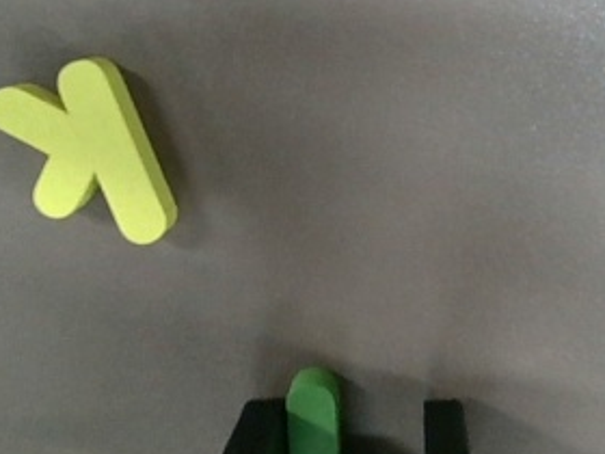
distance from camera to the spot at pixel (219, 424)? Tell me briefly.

The camera is separated from the spot at pixel (219, 424) by 167 millimeters.

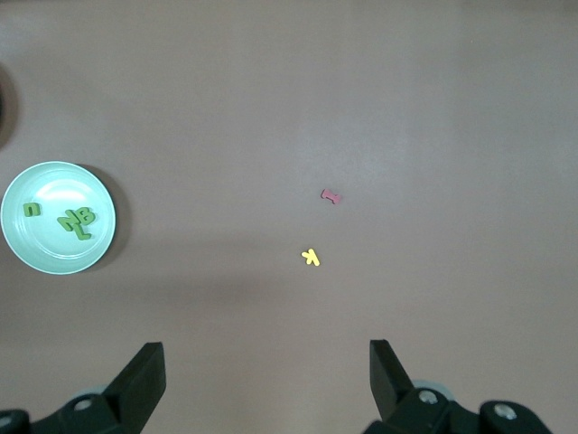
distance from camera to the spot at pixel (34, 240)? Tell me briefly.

The camera is separated from the spot at pixel (34, 240) by 594 millimeters.

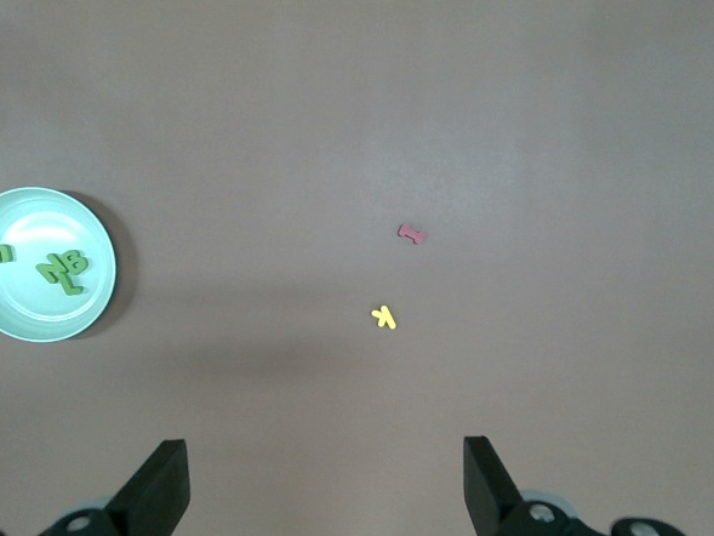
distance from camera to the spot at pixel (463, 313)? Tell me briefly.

The camera is separated from the spot at pixel (463, 313) by 595 millimeters.

